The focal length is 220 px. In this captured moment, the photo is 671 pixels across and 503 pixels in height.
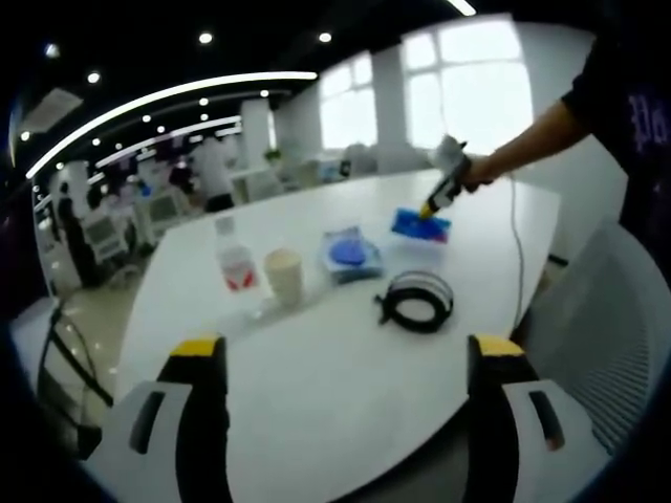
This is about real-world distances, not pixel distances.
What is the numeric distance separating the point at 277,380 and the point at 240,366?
0.061 meters

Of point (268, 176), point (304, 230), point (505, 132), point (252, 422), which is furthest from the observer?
point (268, 176)

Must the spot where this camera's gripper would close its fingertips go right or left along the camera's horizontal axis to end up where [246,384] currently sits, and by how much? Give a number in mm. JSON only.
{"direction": "left", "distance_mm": 122}

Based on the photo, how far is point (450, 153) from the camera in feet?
1.199

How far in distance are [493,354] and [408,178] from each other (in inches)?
59.69

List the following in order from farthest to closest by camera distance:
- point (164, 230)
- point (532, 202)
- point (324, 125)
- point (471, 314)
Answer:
point (324, 125), point (164, 230), point (532, 202), point (471, 314)

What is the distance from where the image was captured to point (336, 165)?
9.958 feet

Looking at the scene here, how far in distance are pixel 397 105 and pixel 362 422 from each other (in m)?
3.411

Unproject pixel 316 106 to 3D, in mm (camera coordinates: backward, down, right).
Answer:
(-4234, -3095, -622)

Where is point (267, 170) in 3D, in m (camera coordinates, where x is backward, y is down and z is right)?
(-2.984, -1.098, -1.109)

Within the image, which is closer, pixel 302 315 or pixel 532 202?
pixel 302 315

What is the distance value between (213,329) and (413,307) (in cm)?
33.9

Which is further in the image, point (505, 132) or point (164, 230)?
point (164, 230)

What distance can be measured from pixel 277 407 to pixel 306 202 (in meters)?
0.895

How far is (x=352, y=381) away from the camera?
0.762 feet

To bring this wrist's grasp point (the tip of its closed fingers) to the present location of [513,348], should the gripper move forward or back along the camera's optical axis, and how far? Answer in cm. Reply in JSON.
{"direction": "back", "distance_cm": 5.1}

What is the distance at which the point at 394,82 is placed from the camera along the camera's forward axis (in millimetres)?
2542

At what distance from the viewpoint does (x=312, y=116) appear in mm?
4430

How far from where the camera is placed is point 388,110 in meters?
2.842

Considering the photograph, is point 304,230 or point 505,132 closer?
point 304,230

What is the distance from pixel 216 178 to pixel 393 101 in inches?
104.01

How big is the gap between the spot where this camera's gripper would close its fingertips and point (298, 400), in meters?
0.162

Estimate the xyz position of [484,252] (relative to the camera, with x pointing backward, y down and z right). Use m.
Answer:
(-0.480, 0.016, 0.353)

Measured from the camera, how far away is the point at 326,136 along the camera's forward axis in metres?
4.282

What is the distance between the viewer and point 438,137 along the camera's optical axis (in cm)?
240.0

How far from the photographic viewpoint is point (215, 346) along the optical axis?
0.283ft

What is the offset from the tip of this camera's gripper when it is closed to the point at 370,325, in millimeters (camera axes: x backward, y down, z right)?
(-193, 69, 42)
